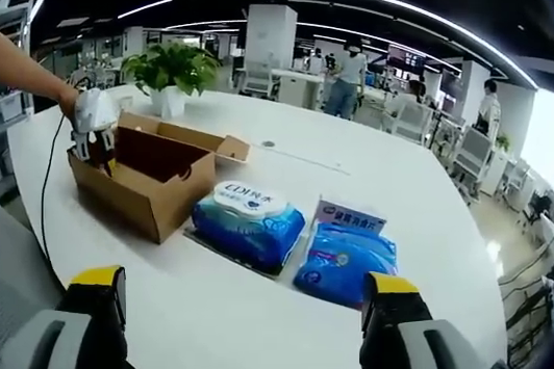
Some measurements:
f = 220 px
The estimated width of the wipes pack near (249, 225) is 0.142 m.
